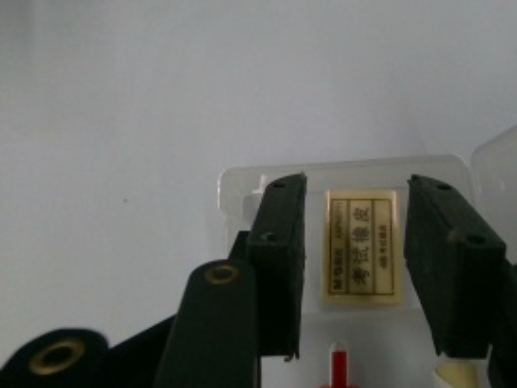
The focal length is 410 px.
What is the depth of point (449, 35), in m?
0.159
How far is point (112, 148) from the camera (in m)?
0.151
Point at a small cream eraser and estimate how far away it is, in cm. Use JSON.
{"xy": [362, 258], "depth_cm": 10.1}
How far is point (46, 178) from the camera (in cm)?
14.9
